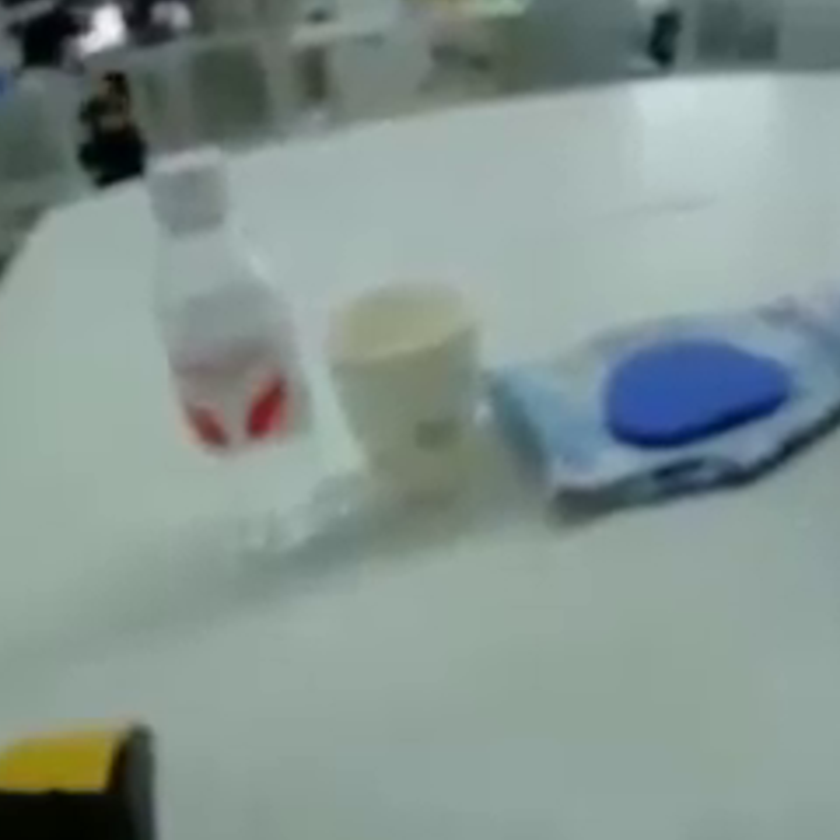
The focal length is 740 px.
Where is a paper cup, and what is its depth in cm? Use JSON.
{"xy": [407, 348], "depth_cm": 30.4}
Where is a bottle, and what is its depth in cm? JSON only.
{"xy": [218, 306], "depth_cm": 26.3}
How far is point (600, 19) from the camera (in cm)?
157.7
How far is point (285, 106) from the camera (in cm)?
194.2
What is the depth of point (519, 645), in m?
0.279
